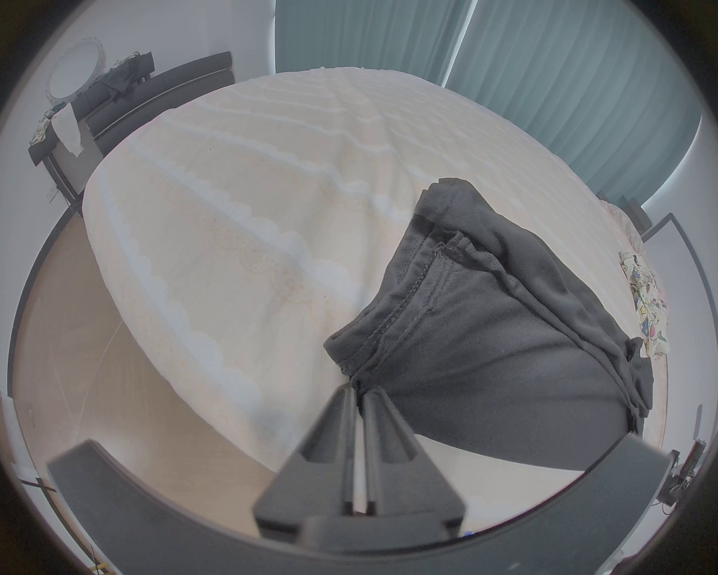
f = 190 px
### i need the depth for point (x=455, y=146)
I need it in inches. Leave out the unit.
9.3

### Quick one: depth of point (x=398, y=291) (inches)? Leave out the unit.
4.5

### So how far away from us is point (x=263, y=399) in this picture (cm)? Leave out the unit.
8.0

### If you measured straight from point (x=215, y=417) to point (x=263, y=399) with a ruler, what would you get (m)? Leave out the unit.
0.028

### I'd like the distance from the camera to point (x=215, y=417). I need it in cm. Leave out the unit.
7.1

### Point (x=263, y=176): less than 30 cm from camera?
Yes.

